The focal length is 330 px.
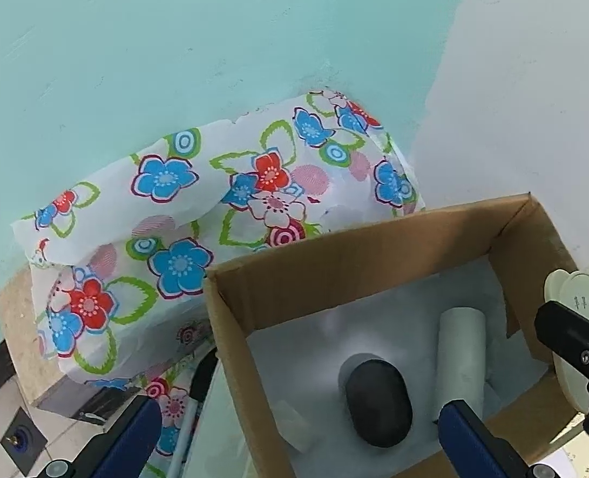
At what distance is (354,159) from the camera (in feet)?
1.496

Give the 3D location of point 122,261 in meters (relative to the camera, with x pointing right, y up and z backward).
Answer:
(-0.200, -0.022, -0.347)

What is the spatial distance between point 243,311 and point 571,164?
42.3 centimetres

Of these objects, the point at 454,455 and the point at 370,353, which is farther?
the point at 370,353

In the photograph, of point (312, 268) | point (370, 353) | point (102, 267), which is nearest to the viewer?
point (312, 268)

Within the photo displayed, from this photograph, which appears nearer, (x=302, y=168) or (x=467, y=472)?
(x=467, y=472)

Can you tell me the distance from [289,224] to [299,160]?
10.1 cm

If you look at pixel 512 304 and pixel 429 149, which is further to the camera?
pixel 429 149

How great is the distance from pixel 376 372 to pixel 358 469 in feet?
0.264

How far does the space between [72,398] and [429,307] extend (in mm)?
439

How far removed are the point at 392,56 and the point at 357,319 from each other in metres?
0.395

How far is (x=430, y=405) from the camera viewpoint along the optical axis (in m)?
0.229

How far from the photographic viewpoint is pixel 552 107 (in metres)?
0.291

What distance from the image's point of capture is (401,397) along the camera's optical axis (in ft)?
0.756

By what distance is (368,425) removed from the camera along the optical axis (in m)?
0.219

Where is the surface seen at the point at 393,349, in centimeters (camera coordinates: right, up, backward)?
(8.4, -9.2, -25.8)

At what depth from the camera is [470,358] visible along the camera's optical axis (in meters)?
0.229

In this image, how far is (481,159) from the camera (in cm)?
41.1

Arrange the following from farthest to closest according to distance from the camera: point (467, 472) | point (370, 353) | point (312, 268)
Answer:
point (370, 353)
point (312, 268)
point (467, 472)

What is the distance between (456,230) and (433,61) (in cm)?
31.9

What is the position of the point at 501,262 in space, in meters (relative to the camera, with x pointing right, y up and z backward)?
(0.169, -0.014, -0.232)

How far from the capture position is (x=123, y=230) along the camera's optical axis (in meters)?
0.358

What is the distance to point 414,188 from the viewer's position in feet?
1.614
